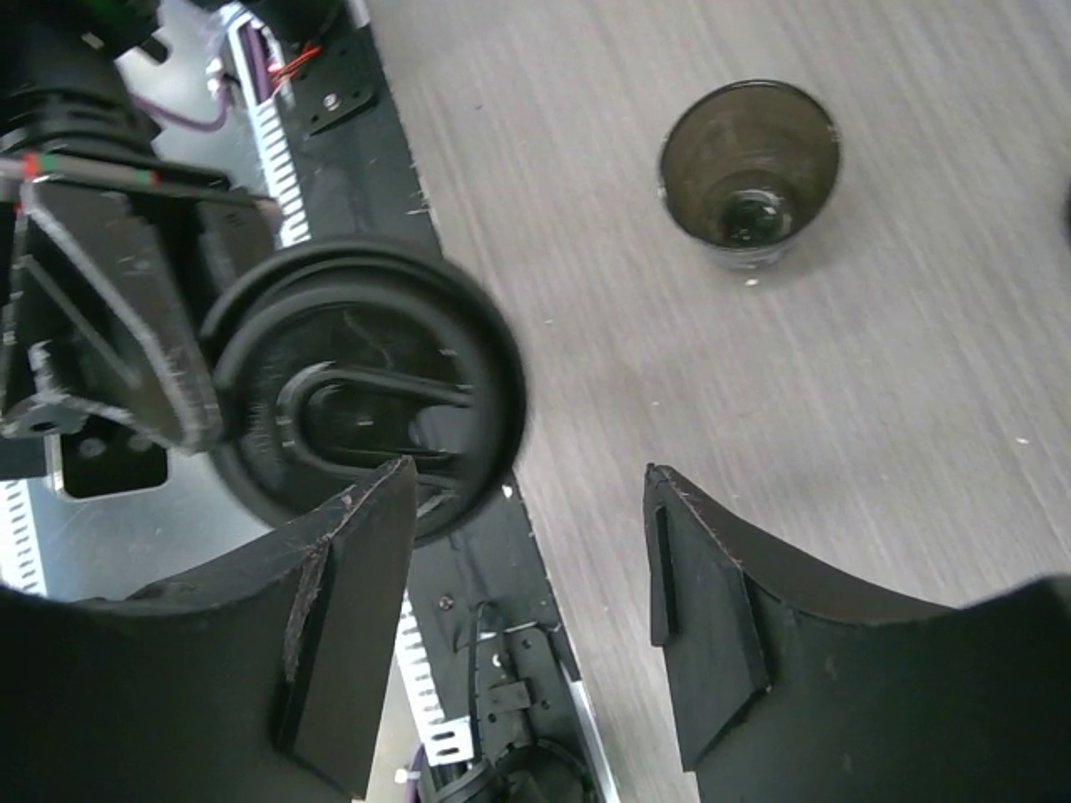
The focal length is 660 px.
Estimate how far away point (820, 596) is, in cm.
7.4
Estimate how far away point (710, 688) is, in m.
0.091
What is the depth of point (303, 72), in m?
0.530
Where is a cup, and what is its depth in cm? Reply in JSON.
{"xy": [748, 166], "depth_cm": 38.7}
